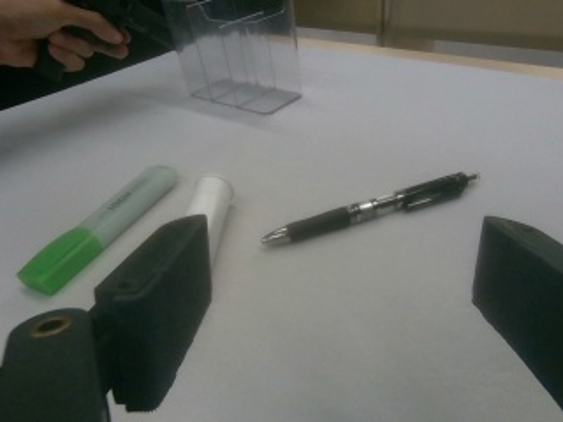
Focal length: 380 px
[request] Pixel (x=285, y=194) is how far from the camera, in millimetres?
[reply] 271 mm
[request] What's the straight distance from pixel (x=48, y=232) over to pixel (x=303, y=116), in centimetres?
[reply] 23.0 cm
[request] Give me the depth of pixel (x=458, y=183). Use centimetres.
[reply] 24.0 cm
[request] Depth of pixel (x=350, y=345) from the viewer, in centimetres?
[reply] 17.1 cm
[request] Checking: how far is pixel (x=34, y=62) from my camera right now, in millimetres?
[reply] 393 mm
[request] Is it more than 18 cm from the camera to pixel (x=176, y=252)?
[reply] no
